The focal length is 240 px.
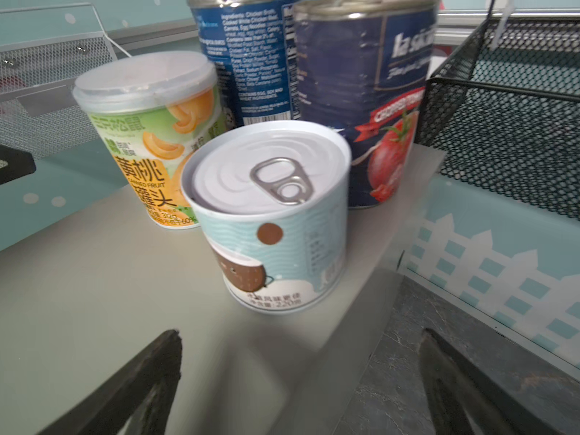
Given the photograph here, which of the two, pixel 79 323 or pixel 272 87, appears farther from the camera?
pixel 272 87

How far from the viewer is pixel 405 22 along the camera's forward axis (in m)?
0.10

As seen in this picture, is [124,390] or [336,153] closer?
[124,390]

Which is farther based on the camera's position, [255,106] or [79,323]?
[255,106]

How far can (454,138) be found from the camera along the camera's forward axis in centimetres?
19.9

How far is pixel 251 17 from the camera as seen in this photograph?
14.6 centimetres

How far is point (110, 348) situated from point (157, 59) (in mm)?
151

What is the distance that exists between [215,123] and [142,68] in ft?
0.15

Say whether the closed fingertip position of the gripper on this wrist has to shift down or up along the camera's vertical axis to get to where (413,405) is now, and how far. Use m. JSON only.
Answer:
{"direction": "down", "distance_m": 0.222}

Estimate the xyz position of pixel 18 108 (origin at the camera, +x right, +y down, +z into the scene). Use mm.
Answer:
(-327, -124, 302)

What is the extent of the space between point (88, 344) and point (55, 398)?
0.067ft

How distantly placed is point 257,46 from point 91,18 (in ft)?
1.54

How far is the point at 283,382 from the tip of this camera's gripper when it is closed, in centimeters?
2.0

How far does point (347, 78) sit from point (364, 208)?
0.269 ft

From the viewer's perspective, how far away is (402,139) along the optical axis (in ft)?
0.47

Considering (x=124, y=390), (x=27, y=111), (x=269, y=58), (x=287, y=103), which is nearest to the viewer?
(x=124, y=390)

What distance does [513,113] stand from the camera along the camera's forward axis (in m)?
0.16

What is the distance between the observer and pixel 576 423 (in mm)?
340

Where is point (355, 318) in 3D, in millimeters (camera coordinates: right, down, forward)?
(39, 56, 146)

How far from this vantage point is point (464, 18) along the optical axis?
260 millimetres

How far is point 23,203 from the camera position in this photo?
46.8 cm

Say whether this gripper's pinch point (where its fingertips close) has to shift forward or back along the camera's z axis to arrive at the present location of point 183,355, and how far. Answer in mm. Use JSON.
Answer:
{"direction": "forward", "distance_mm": 20}

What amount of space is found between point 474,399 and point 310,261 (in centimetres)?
6.5

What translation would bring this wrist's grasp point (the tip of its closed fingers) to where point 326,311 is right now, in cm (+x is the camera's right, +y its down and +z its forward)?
(1.6, -0.3, 2.8)

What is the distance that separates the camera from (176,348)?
0.307 ft

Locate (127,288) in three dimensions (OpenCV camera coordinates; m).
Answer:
(-0.093, 0.038, 0.145)

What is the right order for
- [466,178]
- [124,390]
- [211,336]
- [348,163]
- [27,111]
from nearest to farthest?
[124,390], [348,163], [211,336], [466,178], [27,111]
